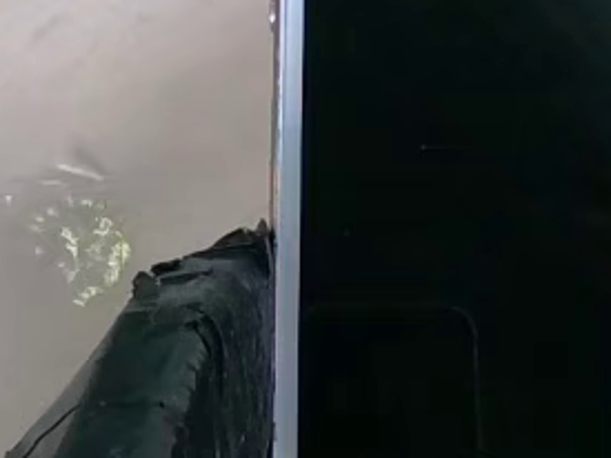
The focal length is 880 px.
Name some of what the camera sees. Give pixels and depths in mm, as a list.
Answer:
- phone (507, 176): 97 mm

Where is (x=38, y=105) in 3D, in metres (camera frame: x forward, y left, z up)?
(0.136, 0.039, 0.019)

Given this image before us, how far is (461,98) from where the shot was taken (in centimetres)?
9.9

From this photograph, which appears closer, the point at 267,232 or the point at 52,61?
the point at 267,232

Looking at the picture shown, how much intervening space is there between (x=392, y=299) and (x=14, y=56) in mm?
77

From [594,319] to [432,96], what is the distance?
3.1cm

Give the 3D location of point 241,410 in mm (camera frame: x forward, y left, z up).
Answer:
(82, 6, -16)

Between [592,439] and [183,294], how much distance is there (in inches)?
1.77

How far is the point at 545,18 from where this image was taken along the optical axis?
0.101 metres

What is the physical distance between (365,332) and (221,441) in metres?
0.024

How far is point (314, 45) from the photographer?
0.333ft

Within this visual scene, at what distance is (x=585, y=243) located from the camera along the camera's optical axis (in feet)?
0.310

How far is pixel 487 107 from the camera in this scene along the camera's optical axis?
0.099m

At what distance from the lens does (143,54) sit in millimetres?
138

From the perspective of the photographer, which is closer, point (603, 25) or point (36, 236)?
point (603, 25)

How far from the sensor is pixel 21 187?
0.133m

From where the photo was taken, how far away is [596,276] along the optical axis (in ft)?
0.308
